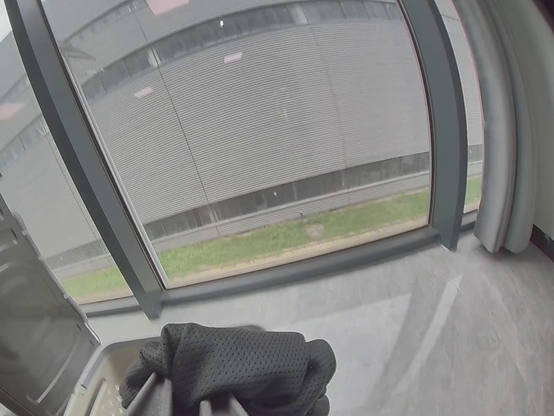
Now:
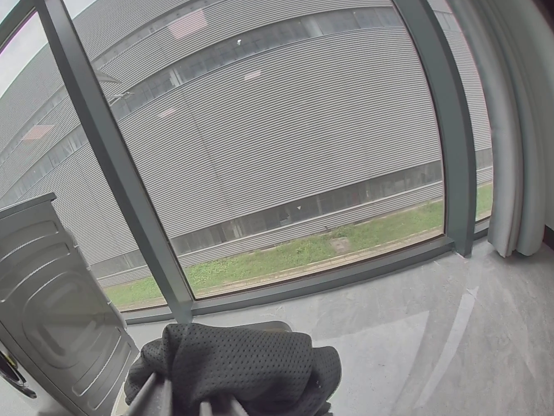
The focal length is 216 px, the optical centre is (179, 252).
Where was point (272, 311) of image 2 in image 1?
[248, 301]
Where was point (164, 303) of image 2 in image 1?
[131, 293]
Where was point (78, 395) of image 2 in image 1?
[34, 402]
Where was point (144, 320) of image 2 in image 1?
[109, 312]
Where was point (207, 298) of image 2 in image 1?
[180, 288]
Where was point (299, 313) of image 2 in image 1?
[276, 304]
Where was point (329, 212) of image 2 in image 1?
[305, 199]
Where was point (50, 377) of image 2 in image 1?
out of view
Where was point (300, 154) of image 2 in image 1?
[281, 131]
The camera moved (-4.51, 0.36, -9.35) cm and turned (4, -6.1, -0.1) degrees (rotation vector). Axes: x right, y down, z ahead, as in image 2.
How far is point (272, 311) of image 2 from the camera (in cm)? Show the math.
Same point in image 1: (248, 301)
Lens distortion: too large to triangulate
Estimated depth ~ 95.1 cm
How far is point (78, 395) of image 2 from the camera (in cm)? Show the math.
Same point in image 1: (34, 402)
Lens distortion: too large to triangulate
Estimated depth ~ 56.7 cm
